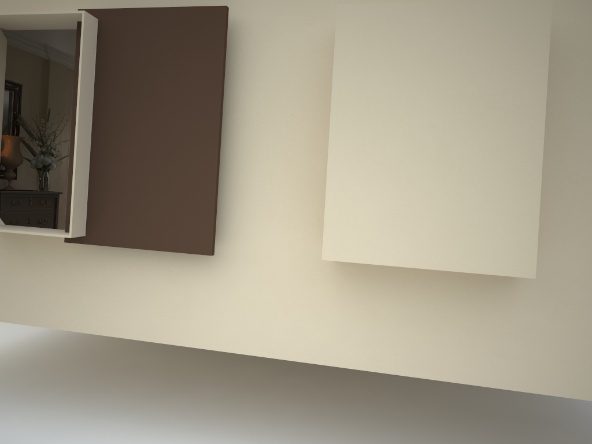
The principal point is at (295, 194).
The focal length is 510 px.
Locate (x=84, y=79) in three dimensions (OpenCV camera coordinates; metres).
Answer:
(-1.28, -0.70, 3.09)

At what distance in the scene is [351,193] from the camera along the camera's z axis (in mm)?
2683

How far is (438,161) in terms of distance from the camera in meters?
2.59

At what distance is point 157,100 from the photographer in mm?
3098

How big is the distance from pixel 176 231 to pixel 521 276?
1905mm

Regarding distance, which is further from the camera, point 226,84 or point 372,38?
point 226,84

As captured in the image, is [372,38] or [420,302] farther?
[420,302]

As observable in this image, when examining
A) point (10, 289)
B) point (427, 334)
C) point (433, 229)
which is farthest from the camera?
point (10, 289)

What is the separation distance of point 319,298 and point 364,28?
1523 mm

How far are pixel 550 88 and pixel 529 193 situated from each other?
654 millimetres

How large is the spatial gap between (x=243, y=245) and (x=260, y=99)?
894 mm

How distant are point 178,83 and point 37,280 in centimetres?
164

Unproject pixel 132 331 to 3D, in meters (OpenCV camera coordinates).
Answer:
(-1.04, 0.87, 3.26)

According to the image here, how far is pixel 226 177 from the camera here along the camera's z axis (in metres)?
3.13

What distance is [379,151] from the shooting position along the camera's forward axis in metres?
2.65

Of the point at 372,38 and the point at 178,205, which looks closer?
the point at 372,38

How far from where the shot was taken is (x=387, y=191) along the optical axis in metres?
2.64

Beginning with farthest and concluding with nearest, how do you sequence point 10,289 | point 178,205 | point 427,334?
point 10,289 → point 178,205 → point 427,334

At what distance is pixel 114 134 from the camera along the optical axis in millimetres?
3161

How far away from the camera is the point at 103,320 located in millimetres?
3308

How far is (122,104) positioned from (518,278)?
2510 mm

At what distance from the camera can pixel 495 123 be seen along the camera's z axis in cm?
253

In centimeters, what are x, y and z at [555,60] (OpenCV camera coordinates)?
(139, -72, 273)
